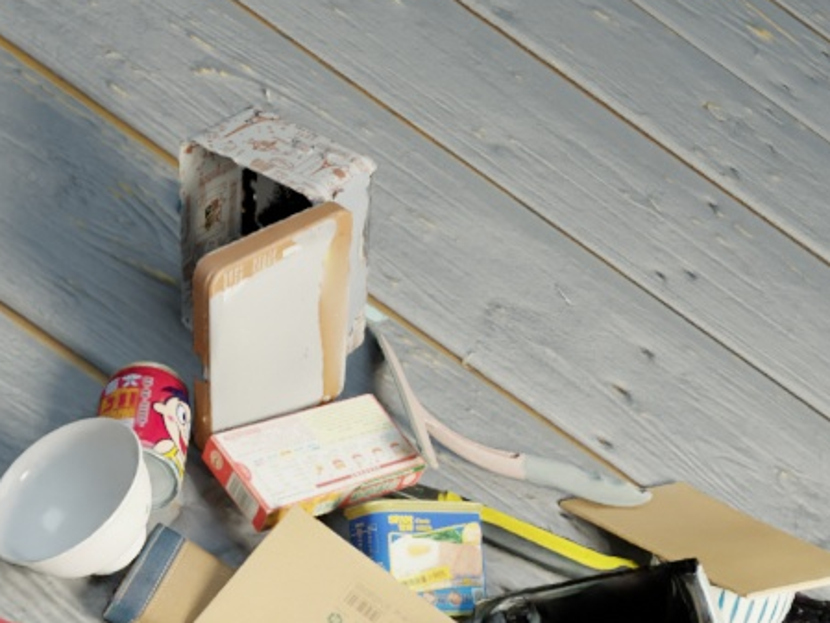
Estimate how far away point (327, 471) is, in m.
1.230
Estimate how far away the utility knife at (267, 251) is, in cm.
143.7
